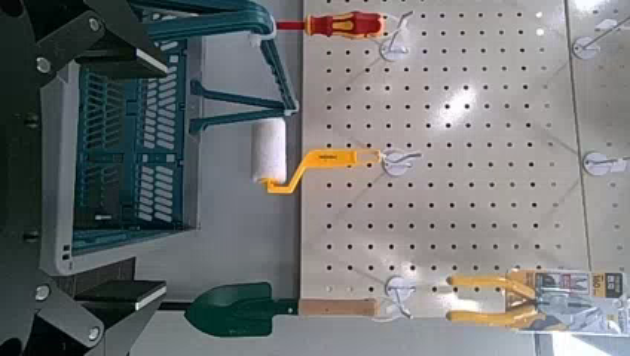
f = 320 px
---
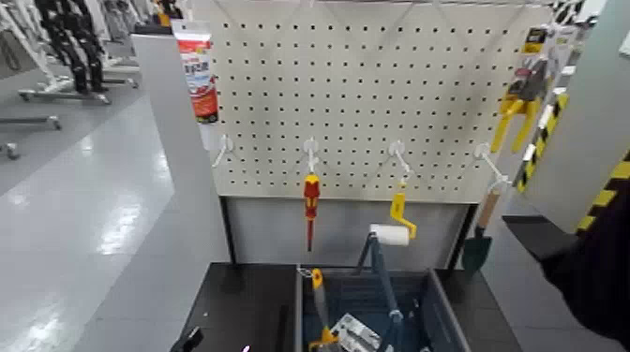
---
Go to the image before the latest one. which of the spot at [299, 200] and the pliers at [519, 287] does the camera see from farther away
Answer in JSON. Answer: {"value": "spot at [299, 200]"}
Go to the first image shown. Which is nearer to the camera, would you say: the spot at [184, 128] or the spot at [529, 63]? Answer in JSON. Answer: {"value": "spot at [184, 128]"}
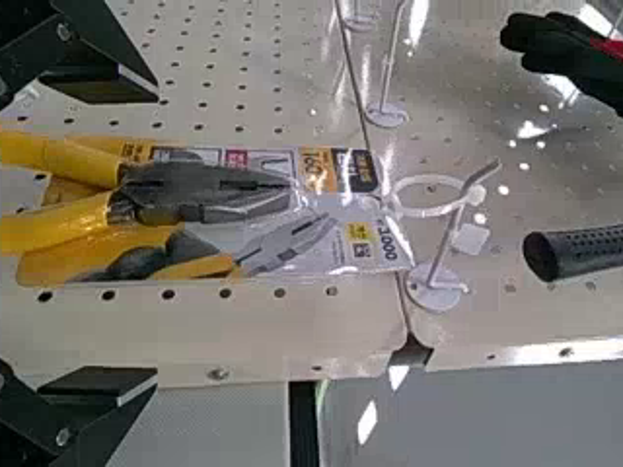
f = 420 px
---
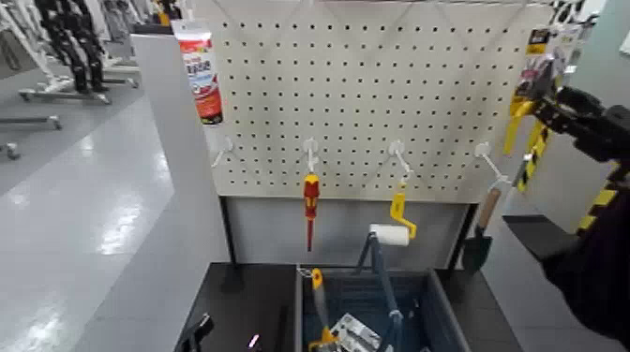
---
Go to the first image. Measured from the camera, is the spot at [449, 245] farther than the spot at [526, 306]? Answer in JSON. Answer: {"value": true}
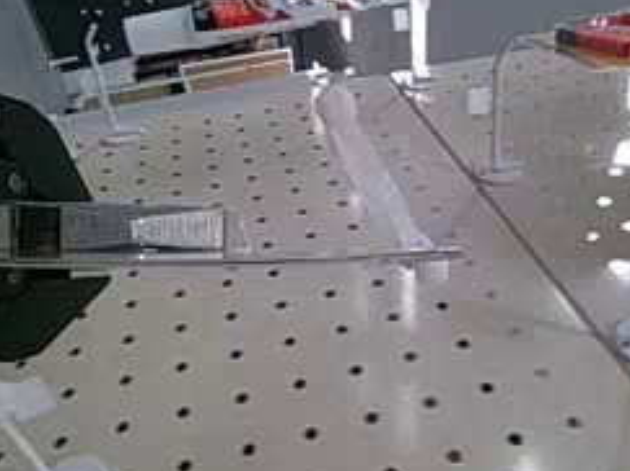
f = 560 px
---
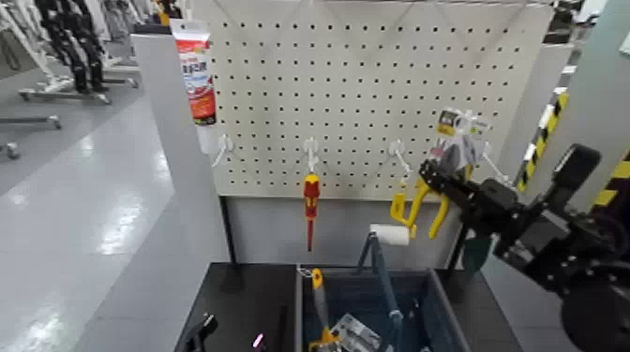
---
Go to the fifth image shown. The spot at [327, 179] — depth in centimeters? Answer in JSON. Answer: {"value_cm": 42.8}
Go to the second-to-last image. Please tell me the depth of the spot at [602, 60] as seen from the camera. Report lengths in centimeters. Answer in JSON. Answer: {"value_cm": 36.1}
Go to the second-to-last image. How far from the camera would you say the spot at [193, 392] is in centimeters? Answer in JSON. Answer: {"value_cm": 28.3}
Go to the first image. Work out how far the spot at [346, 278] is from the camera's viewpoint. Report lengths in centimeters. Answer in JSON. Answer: {"value_cm": 44.8}
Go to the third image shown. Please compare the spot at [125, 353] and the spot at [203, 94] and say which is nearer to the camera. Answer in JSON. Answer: {"value": "spot at [125, 353]"}
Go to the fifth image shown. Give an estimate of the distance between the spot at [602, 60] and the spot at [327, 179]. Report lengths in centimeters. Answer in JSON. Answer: {"value_cm": 20.5}
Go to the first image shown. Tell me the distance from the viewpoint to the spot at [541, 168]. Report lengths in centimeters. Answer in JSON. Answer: {"value_cm": 45.6}
